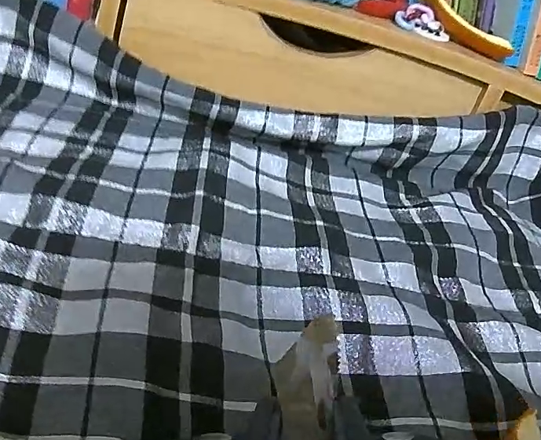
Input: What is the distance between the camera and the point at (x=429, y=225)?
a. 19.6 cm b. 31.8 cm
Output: b
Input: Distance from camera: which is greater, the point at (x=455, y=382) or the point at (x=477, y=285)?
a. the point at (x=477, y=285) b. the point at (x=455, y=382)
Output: a
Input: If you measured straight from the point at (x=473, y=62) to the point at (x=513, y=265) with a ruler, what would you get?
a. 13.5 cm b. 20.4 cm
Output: a
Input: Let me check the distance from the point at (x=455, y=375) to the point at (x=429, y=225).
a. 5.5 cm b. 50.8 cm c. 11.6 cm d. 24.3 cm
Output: c
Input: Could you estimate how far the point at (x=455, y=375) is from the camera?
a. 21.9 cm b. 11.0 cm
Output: a
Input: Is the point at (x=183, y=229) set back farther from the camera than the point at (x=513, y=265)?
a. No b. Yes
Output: a
